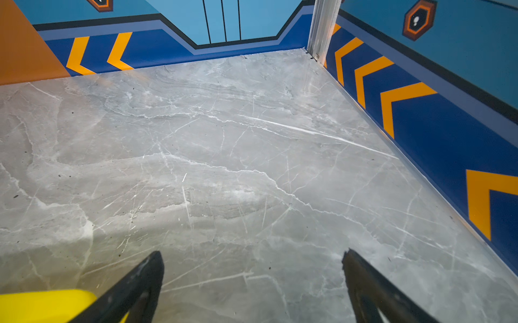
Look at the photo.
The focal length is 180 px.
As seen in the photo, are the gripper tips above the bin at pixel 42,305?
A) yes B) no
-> A)
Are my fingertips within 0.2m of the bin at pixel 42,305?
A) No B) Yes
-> B)
